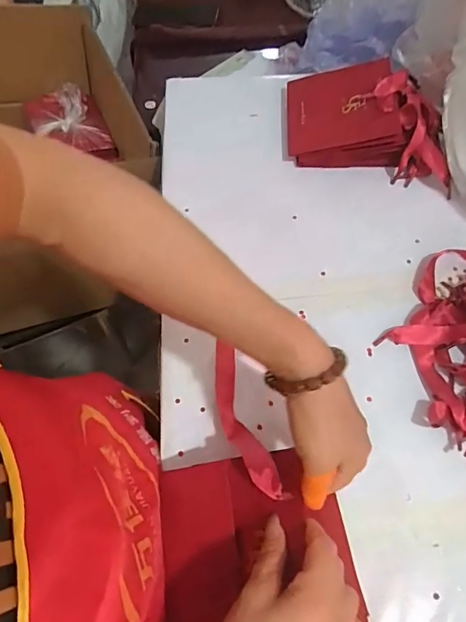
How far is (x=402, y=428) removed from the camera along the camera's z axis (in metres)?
0.441

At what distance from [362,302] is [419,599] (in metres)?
0.285

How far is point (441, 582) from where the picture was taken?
0.384 meters

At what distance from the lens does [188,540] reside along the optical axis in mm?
349

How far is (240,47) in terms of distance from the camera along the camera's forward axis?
0.835m

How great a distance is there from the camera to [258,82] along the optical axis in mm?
670

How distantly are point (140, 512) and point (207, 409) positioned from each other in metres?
0.136

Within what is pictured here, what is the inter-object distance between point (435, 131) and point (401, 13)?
0.177 m

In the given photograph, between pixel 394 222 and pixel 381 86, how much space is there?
171mm

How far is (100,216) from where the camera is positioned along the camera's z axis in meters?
0.254

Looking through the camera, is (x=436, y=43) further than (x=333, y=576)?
Yes

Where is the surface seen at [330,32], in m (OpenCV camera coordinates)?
(0.147, -0.420, 0.665)

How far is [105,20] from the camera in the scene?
3.553ft

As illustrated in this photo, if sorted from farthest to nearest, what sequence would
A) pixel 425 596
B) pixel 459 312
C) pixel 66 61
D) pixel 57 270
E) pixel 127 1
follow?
1. pixel 127 1
2. pixel 66 61
3. pixel 57 270
4. pixel 459 312
5. pixel 425 596

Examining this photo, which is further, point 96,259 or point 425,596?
point 425,596

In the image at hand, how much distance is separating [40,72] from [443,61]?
2.448ft

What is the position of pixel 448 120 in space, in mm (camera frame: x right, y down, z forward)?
(254, -225, 519)

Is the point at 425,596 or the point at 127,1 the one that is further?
the point at 127,1

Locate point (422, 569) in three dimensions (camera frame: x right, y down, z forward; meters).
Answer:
(0.167, 0.228, 0.389)

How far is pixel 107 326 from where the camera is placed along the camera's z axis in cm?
137.1

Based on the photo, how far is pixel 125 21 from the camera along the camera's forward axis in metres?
1.094

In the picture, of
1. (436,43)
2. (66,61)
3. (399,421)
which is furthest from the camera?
(66,61)

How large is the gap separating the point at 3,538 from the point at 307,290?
0.407 metres
